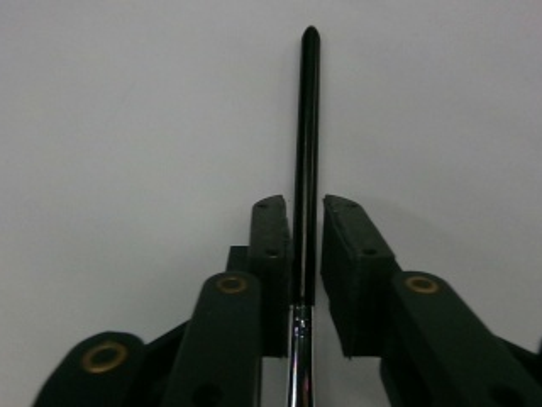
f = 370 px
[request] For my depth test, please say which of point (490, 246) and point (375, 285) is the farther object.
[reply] Point (490, 246)
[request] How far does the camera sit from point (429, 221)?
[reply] 118 mm
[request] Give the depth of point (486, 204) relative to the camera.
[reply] 119 mm
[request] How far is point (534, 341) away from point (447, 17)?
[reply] 120 mm
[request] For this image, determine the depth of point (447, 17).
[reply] 145 mm
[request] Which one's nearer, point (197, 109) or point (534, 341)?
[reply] Point (534, 341)
